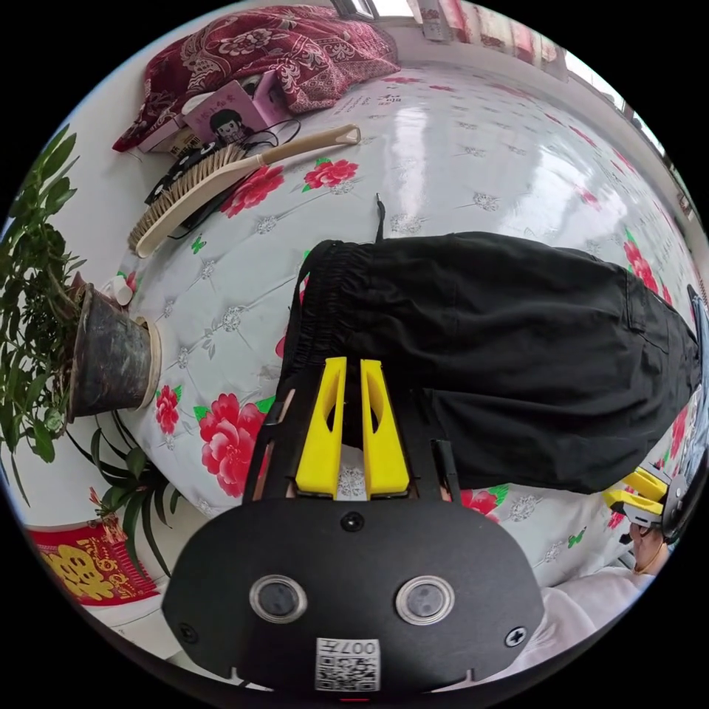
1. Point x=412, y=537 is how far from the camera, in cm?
Looks like 4.1 centimeters.
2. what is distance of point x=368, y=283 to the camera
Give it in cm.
I'd say 18.9 centimeters.
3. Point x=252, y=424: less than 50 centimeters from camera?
yes
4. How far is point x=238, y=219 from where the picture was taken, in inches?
Point x=238, y=219 sits about 10.4 inches away.
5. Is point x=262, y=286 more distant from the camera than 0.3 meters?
no
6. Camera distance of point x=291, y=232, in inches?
About 9.2 inches.
